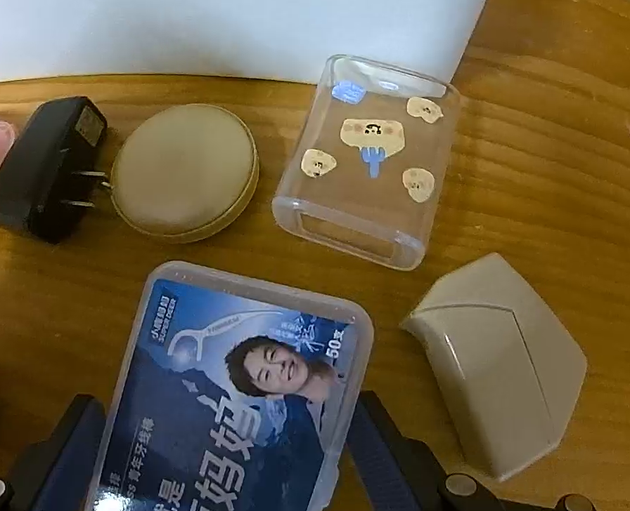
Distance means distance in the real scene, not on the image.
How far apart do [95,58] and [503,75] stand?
6.89 inches

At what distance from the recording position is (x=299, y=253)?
5.74 inches

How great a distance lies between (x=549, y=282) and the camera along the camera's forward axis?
140mm

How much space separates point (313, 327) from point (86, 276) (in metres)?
0.10

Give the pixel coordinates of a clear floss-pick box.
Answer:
(231, 436)

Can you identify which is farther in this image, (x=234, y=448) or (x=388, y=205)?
(x=388, y=205)

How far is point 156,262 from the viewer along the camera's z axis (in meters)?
0.15

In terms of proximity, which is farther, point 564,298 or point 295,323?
point 564,298

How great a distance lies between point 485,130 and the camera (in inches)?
6.21

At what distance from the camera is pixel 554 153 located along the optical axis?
0.15m

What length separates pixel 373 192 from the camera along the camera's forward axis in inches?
4.75

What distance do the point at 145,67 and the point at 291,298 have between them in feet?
0.42

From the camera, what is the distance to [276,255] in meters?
0.15

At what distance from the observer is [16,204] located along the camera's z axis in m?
0.13

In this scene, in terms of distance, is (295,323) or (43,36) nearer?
(295,323)

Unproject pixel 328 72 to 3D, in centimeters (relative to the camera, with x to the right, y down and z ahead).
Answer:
(0.7, -6.1, 13.8)

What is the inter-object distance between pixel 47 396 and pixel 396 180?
14.3cm

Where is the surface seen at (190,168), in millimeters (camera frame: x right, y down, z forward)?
(-41, -30, 140)
